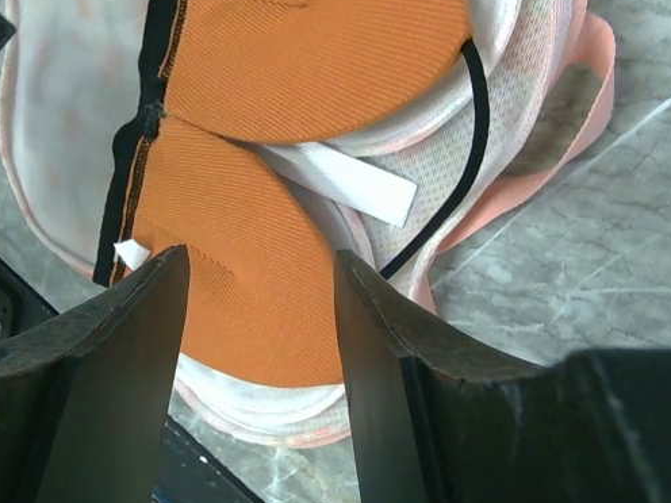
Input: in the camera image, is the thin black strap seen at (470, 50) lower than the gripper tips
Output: No.
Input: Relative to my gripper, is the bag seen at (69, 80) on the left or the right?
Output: The bag seen at (69, 80)? left.
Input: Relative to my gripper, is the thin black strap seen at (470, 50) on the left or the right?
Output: The thin black strap seen at (470, 50)? right.
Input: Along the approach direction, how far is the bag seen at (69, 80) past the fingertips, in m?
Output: I'd say 0.211 m.
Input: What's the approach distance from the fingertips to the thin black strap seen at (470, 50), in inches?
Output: 2.9 in forward.
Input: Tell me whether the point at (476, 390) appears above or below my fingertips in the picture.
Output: The point at (476, 390) appears below the fingertips in the picture.
